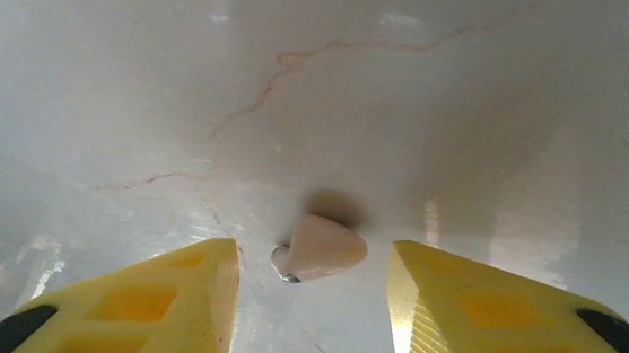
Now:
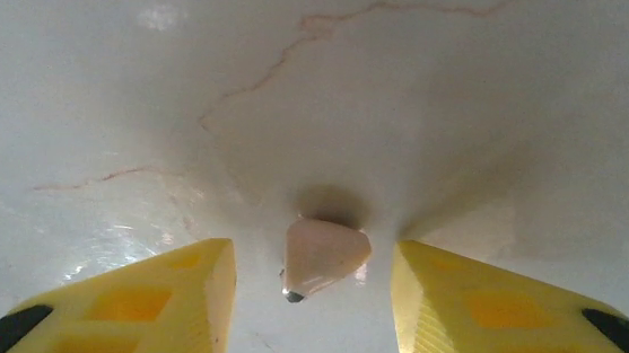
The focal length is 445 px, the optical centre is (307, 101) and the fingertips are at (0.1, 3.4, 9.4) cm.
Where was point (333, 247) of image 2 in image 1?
[333, 241]
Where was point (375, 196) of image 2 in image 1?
[369, 197]
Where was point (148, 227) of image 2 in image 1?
[187, 222]
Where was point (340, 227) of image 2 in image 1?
[338, 223]
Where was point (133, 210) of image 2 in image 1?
[173, 208]
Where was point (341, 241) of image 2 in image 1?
[337, 236]
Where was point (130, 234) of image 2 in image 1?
[173, 227]
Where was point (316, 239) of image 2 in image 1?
[318, 234]
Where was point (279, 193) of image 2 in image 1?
[286, 195]
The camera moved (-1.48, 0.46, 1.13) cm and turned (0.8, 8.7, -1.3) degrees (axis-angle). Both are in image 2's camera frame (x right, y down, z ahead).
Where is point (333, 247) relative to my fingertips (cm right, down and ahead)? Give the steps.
In image 1: (333, 241)
Lens distortion: small
With the camera's turn undone = (333, 241) rotated by (-0.8, -8.7, 1.3) degrees = (262, 248)
Parallax in x = 262 − 333 = -71 px
Pixels from centre = 262 − 307 = -45 px
Depth = (focal length × move right − pixels from centre × move ahead) / parallax = (445 × (-1.48) − (-45) × 1.13) / (-71) = (-658.6 − (-50.85)) / (-71) = -607.75 / (-71) = 8.6 cm
Right of the camera = (x − centre x) × depth / focal length = (333 − 307) × 8.6 / 445 = 0.5 cm
Down from the camera = (y − centre y) × depth / focal length = (247 − 101) × 8.6 / 445 = 2.8 cm
Offset = (right, down, depth) − fingertips = (0.5, 2.8, 8.6) − (0.1, 3.4, 9.4) = (0.4, -0.6, -0.8) cm
Between the fingers? yes
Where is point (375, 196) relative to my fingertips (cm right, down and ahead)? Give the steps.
In image 1: (369, 197)
Lens distortion: small
With the camera's turn undone = (369, 197) rotated by (-0.8, -8.7, 1.3) degrees = (299, 203)
Parallax in x = 299 − 375 = -76 px
Pixels from centre = 299 − 307 = -8 px
Depth = (focal length × move right − pixels from centre × move ahead) / parallax = (445 × (-1.48) − (-8) × 1.13) / (-76) = (-658.6 − (-9.04)) / (-76) = -649.56 / (-76) = 8.5 cm
Right of the camera = (x − centre x) × depth / focal length = (375 − 307) × 8.5 / 445 = 1.3 cm
Down from the camera = (y − centre y) × depth / focal length = (196 − 101) × 8.5 / 445 = 1.8 cm
Offset = (right, down, depth) − fingertips = (1.3, 1.8, 8.5) − (0.1, 3.4, 9.4) = (1.2, -1.6, -0.9) cm
Between the fingers? maybe
